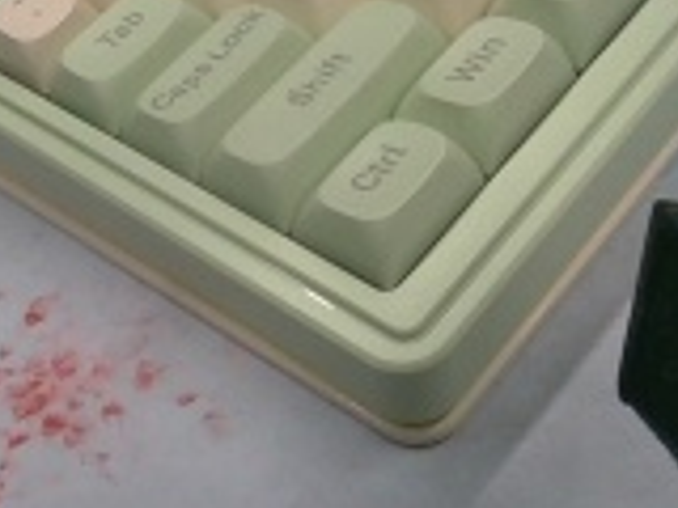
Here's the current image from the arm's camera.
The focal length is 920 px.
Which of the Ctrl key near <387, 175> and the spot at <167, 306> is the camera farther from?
It would be the spot at <167, 306>.
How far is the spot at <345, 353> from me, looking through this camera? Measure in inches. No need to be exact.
The depth is 5 inches.
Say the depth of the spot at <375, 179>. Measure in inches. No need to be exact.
Looks like 5 inches.
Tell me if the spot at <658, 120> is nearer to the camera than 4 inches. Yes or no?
no
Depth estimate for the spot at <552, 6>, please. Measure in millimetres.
Looks like 142 millimetres.
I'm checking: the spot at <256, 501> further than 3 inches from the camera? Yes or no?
yes
